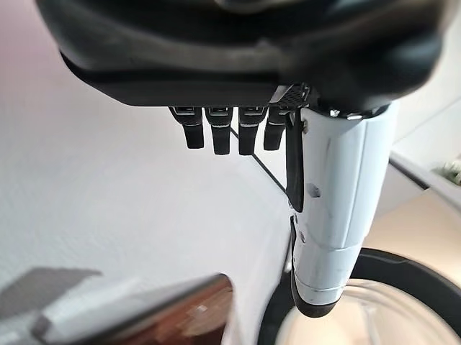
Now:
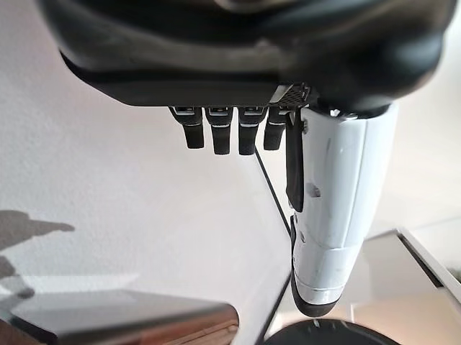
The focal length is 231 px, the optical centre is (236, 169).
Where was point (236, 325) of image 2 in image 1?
[231, 291]
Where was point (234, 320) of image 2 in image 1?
[229, 287]
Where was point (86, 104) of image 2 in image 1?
[20, 134]
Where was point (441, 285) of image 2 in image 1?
[426, 188]
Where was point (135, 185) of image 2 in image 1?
[106, 196]
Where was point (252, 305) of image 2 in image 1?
[265, 265]
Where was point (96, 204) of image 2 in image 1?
[70, 229]
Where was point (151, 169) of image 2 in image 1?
[118, 176]
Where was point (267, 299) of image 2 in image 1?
[278, 255]
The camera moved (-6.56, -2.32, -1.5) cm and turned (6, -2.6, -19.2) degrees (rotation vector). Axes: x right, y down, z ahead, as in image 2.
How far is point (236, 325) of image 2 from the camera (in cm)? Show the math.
In image 1: (231, 291)
Lens distortion: small
Corrected for the turn = (231, 291) rotated by (-6, 2.6, 19.2) degrees = (195, 315)
Disparity in x = 195 - 236 = -41 px
Pixels from centre = 195 - 236 = -41 px
Depth = (focal length * move right - pixels from centre * move ahead) / disparity = (231 * (-6.56) - (-41) * (-1.5)) / (-41) = (-1515.36 - 61.5) / (-41) = -1576.86 / (-41) = 38.5 cm
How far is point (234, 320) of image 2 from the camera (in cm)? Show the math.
In image 1: (229, 287)
Lens distortion: small
Corrected for the turn = (229, 287) rotated by (-6, 2.6, 19.2) degrees = (194, 310)
Disparity in x = 194 - 234 = -40 px
Pixels from centre = 194 - 236 = -42 px
Depth = (focal length * move right - pixels from centre * move ahead) / disparity = (231 * (-6.56) - (-42) * (-1.5)) / (-40) = (-1515.36 - 63) / (-40) = -1578.36 / (-40) = 39.5 cm
